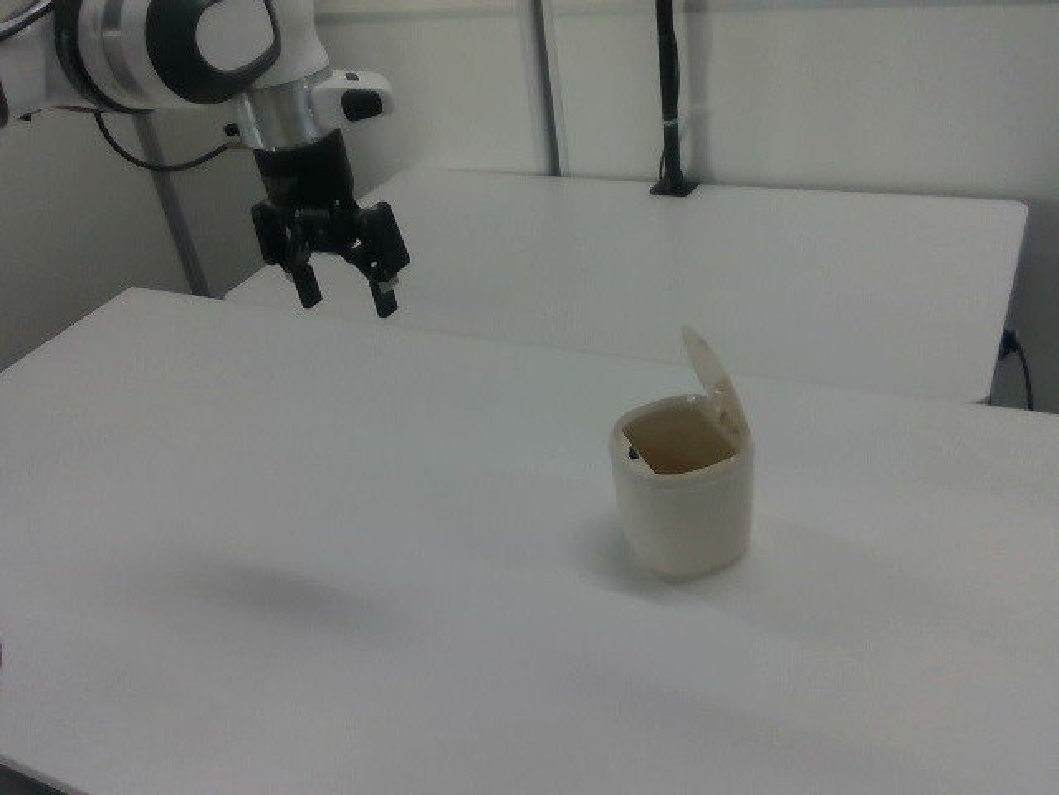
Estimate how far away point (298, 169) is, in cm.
82.4
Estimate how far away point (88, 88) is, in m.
0.74
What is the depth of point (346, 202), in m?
0.86
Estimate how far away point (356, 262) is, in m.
0.88
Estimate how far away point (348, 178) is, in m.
0.86
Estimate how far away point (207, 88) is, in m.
0.71
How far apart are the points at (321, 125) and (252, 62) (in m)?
0.10
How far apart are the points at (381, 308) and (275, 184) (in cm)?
14.0
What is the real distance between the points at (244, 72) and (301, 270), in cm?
24.2
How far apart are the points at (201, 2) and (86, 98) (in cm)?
13.2
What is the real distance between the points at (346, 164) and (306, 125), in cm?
5.9
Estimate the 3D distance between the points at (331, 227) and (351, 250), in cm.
2.6
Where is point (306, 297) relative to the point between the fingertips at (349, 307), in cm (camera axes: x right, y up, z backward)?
-4.3, 1.0, -1.1
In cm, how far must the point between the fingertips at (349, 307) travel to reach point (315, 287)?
4.6
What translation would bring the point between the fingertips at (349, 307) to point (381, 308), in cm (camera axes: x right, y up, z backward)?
3.5, -0.5, 3.7
